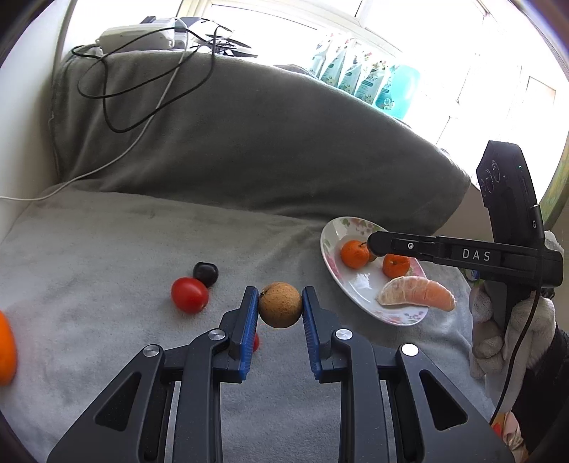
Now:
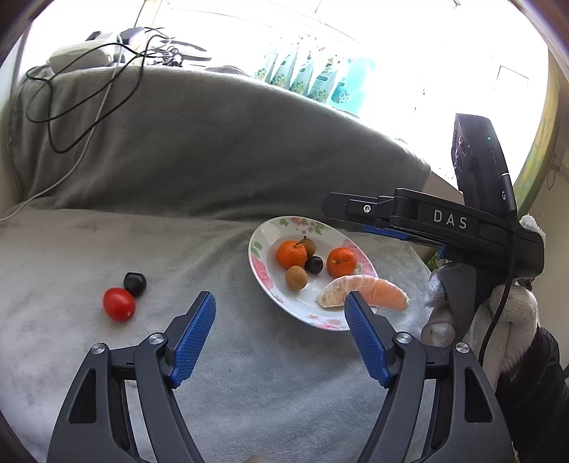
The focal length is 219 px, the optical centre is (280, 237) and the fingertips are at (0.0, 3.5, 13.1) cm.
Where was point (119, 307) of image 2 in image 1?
[191, 297]
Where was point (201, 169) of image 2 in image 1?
[269, 163]
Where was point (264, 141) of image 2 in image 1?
[332, 143]
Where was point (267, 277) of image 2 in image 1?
[337, 273]
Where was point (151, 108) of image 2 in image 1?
[222, 97]
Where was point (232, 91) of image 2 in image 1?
[306, 90]
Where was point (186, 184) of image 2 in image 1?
[251, 177]
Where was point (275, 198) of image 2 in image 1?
[333, 199]
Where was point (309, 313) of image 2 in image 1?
[374, 309]
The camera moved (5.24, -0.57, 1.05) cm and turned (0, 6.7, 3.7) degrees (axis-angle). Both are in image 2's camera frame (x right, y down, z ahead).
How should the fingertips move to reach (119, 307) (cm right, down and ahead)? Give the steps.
Match in image 1: (191, 297)
Lens distortion: too large to triangulate
Estimated depth: about 14.3 cm
Right of the camera: about -13.8 cm
Down from the camera: about 6.0 cm
From the fingertips = (right, down, depth) - fingertips = (-13.8, 6.0, 14.3) - (0.0, 3.5, 13.1) = (-13.8, 2.5, 1.2) cm
Would closing now pinch that exact spot? no
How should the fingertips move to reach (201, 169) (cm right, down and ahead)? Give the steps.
Match in image 1: (269, 163)
Lens distortion: too large to triangulate
Estimated depth: about 27.9 cm
Right of the camera: about -10.9 cm
Down from the camera: about -9.4 cm
From the fingertips = (right, down, depth) - fingertips = (-10.9, -9.4, 27.9) - (0.0, 3.5, 13.1) = (-10.9, -12.9, 14.8) cm
Would closing now pinch that exact spot? no
